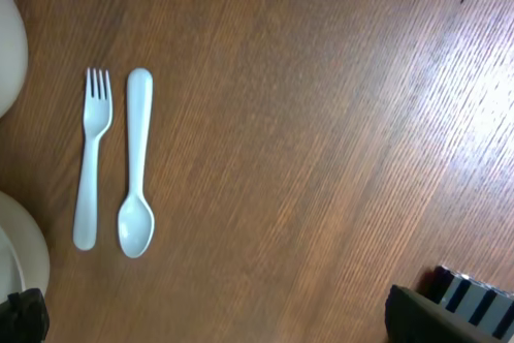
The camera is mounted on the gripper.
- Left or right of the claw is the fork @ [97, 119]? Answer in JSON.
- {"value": "left"}
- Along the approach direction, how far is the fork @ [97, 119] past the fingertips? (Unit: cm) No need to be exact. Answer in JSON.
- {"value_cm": 22}
